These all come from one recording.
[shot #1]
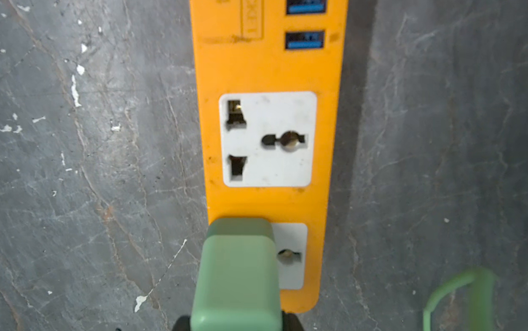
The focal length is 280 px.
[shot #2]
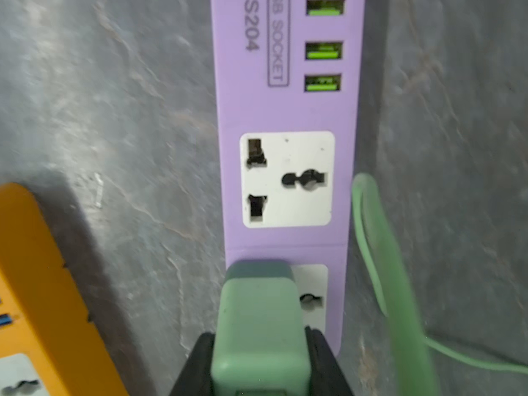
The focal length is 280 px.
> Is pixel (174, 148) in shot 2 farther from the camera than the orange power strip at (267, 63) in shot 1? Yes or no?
Yes.
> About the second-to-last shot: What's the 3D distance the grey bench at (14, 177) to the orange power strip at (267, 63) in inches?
5.8 in.
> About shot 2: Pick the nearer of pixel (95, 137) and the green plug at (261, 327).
The green plug at (261, 327).
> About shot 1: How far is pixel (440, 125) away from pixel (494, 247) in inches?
3.0 in.
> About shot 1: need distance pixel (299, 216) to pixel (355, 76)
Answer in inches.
2.4 in.
